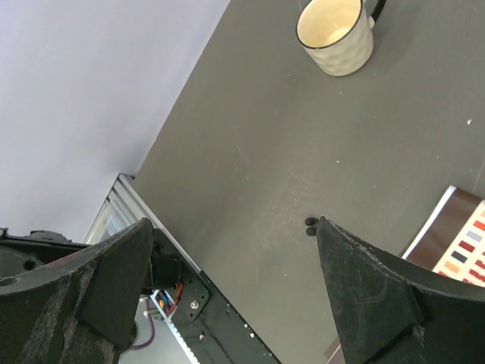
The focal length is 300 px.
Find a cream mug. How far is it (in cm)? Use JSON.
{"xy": [334, 28], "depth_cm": 43.1}
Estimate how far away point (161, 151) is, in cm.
67.0
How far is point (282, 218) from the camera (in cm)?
46.6
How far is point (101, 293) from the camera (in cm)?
9.2
